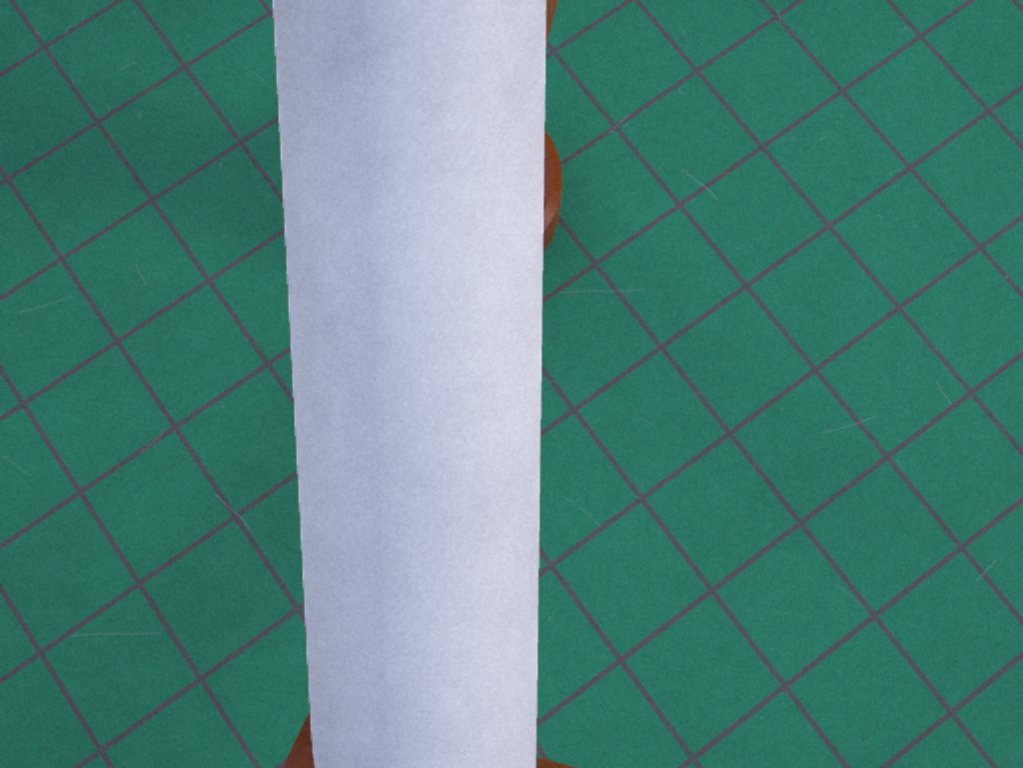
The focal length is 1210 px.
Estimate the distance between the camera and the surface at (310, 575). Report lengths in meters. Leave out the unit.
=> 0.22
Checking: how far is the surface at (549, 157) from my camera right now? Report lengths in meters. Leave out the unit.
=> 0.50
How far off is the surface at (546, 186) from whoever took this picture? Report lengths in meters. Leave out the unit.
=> 0.50
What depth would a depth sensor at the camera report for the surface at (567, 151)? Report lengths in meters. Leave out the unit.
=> 0.54
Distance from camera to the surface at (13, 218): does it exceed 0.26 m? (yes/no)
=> Yes
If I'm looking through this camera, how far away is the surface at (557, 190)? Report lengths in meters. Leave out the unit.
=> 0.50
